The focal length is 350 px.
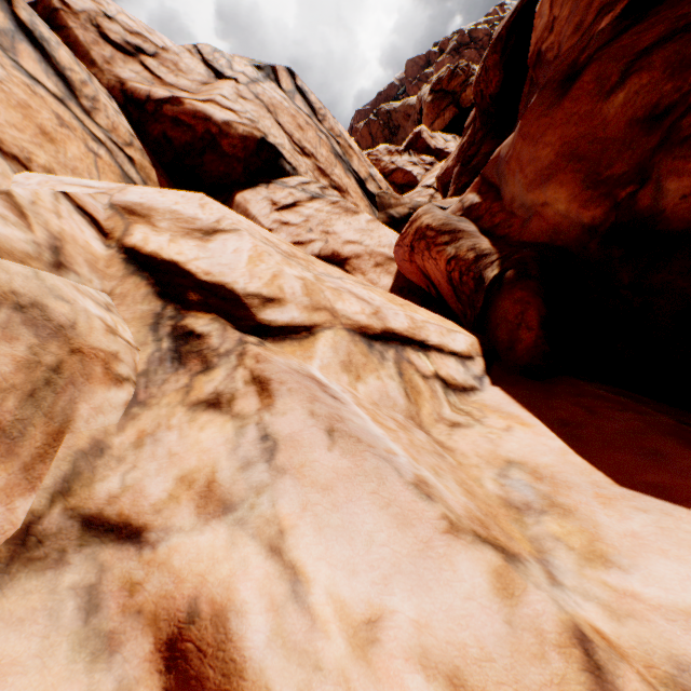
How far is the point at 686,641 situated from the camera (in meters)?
1.92

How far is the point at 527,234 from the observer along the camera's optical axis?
7.21m

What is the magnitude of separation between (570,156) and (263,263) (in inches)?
221

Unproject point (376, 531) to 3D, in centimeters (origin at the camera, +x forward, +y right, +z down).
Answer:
(247, 22, 133)

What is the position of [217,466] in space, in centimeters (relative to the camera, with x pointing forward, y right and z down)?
(312, -116, 110)

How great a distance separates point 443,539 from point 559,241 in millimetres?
6281

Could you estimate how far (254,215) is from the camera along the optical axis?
42.8ft

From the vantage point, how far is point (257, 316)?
5.45 meters

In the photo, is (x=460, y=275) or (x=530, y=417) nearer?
(x=530, y=417)

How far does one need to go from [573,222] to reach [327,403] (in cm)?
572

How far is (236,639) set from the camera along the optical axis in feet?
6.67

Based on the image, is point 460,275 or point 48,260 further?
point 460,275

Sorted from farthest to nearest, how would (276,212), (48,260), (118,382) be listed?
(276,212), (48,260), (118,382)

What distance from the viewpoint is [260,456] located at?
313 centimetres

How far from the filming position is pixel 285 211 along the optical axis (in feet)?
43.6

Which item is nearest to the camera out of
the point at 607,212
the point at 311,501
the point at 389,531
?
the point at 389,531

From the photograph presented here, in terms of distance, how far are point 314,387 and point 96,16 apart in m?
18.7

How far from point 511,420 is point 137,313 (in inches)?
217

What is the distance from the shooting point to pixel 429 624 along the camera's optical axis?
2.02 meters

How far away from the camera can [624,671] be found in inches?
69.2

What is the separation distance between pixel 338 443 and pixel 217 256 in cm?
488

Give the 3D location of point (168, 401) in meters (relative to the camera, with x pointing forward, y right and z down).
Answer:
(3.92, -2.00, 0.63)

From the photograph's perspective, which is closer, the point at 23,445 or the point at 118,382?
the point at 23,445
